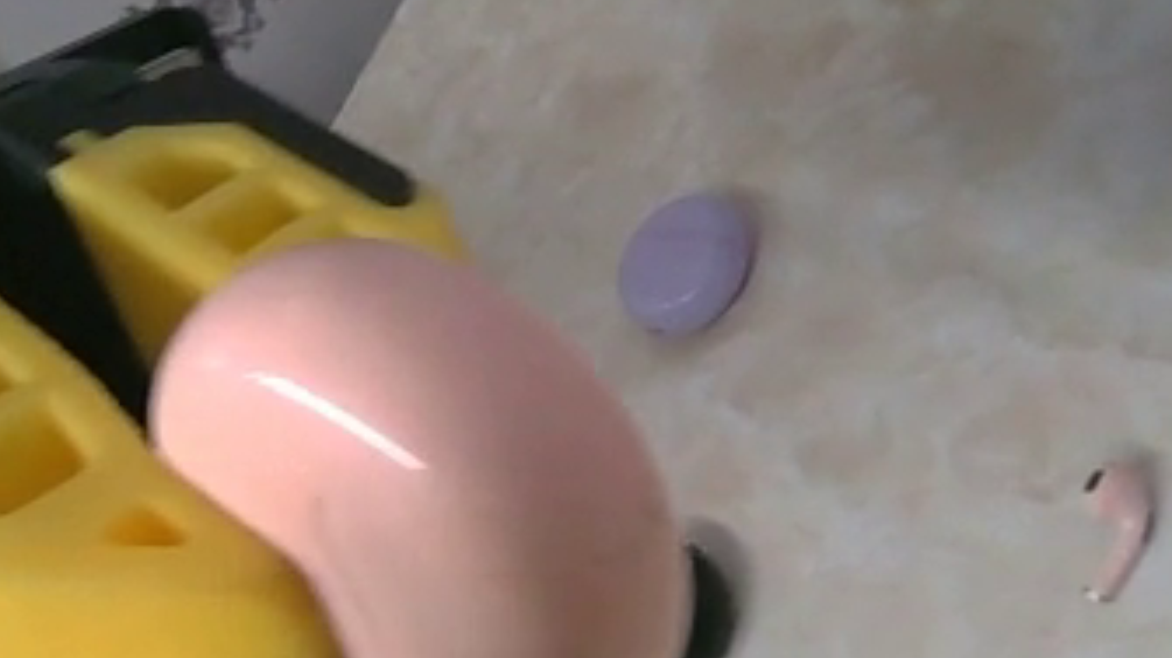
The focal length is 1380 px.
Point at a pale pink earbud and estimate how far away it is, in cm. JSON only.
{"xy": [1121, 498], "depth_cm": 32.3}
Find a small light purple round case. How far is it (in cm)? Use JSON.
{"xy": [687, 264], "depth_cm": 45.5}
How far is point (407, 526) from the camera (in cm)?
9.6
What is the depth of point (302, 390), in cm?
9.7
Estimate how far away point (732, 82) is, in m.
0.510
